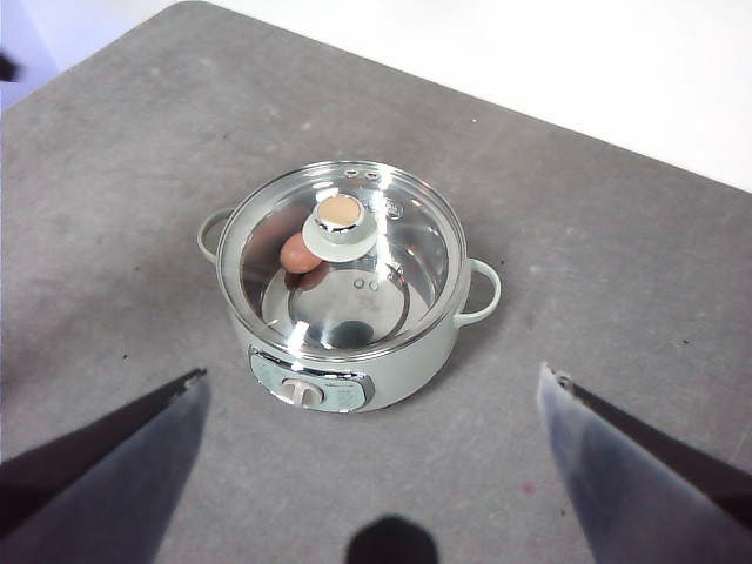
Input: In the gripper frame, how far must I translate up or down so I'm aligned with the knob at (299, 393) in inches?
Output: 7.5 inches down
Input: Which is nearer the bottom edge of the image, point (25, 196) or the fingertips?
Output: The fingertips
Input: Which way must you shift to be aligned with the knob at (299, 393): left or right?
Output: Left
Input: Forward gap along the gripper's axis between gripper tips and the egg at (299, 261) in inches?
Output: 16.7 inches
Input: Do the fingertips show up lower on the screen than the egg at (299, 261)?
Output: Yes
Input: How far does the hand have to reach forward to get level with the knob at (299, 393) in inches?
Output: 11.3 inches
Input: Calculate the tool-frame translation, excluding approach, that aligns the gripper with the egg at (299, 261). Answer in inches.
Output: 3.6 inches left; 4.5 inches down
